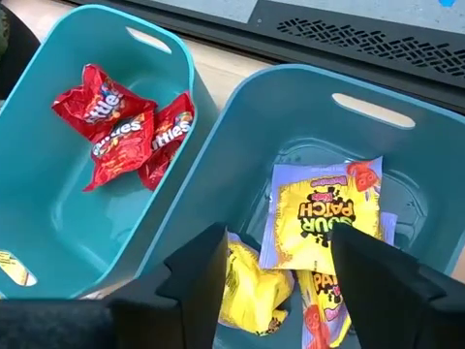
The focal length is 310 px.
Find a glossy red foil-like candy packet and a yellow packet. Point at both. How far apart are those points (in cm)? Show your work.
Glossy red foil-like candy packet: at (123, 149), depth ≈ 26.1 cm
Yellow packet: at (325, 195), depth ≈ 20.1 cm
Difference across the image ≈ 15.8 cm
Depth difference = 26.1 - 20.1 = 6.0 cm
Straight-line distance = sqrt(difference across the image^2 + depth difference^2) = sqrt(15.8^2 + 6.0^2) = 16.9 cm
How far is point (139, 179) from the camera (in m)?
0.279
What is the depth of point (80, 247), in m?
0.285
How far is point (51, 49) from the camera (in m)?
0.246
